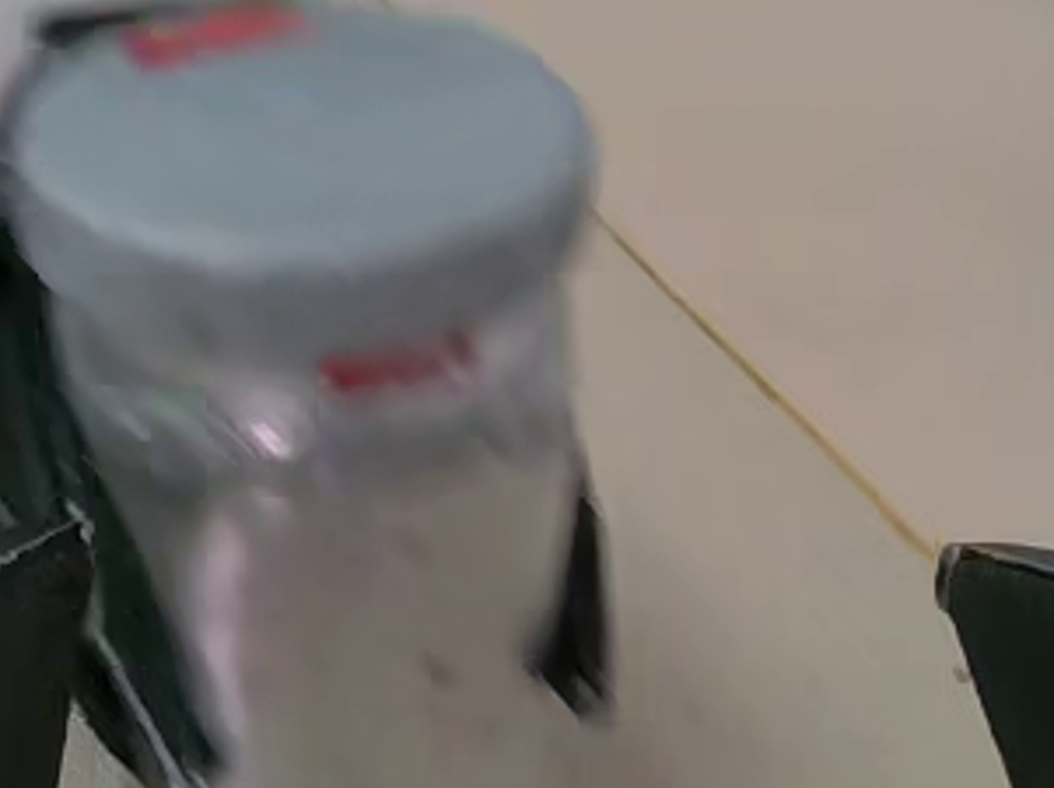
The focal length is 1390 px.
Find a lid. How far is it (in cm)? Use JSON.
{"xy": [264, 180], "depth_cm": 11.5}
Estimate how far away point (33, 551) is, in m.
0.09
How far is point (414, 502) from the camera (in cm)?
12.2
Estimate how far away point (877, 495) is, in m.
0.42
